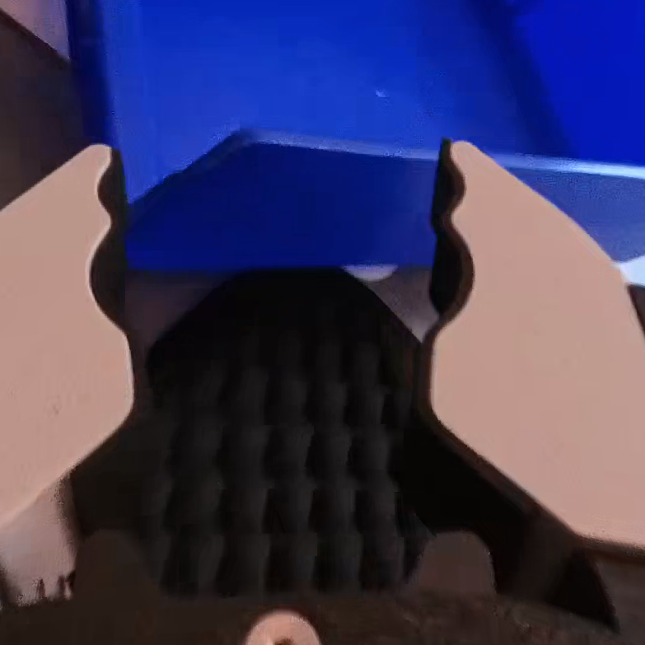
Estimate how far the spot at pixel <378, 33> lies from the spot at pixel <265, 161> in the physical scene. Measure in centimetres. 20.9 cm
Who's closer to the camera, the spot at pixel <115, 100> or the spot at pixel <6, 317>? The spot at pixel <6, 317>
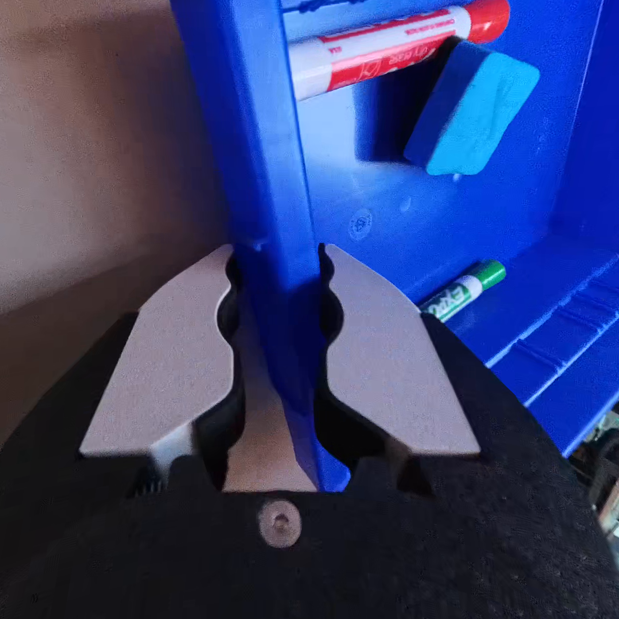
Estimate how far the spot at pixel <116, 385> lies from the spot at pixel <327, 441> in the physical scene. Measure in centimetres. 4.6 cm
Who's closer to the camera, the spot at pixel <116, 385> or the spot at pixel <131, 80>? The spot at pixel <116, 385>
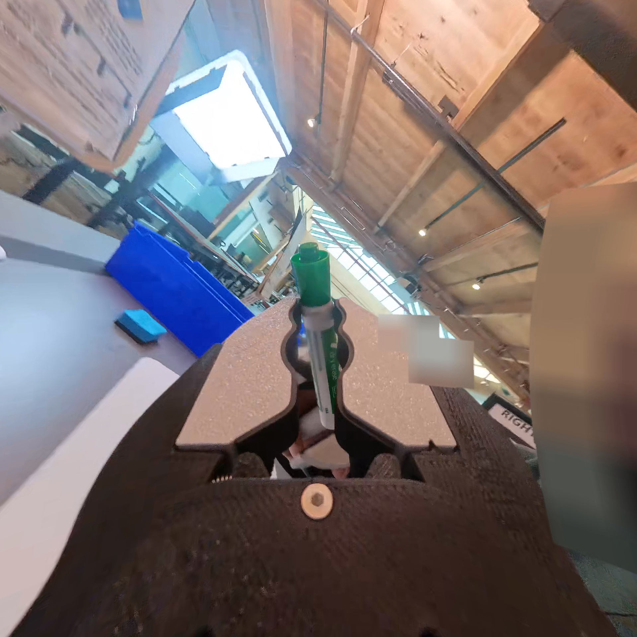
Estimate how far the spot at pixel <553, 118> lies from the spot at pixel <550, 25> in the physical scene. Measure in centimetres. 158.2 cm
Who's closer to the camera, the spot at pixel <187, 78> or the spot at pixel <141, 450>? The spot at pixel <141, 450>
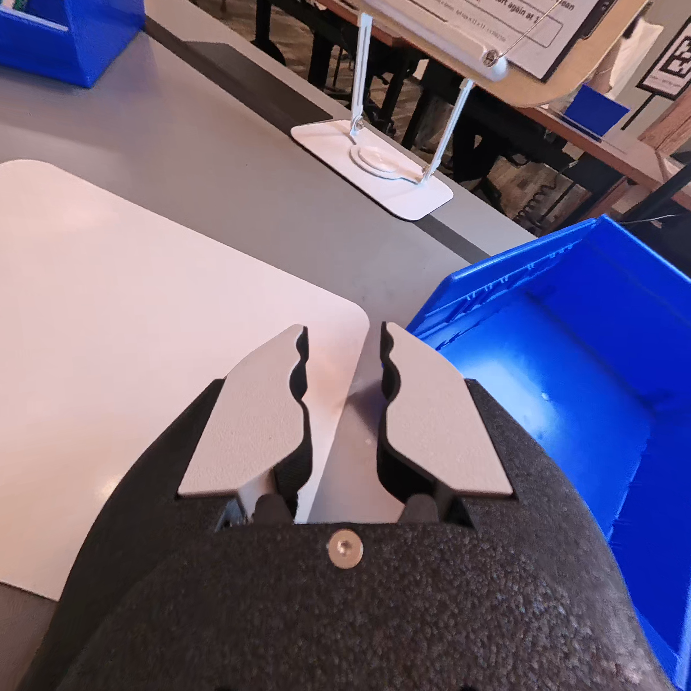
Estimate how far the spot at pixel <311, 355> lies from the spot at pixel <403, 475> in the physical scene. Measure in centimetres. 15.8 cm
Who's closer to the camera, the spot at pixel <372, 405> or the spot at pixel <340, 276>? The spot at pixel <372, 405>
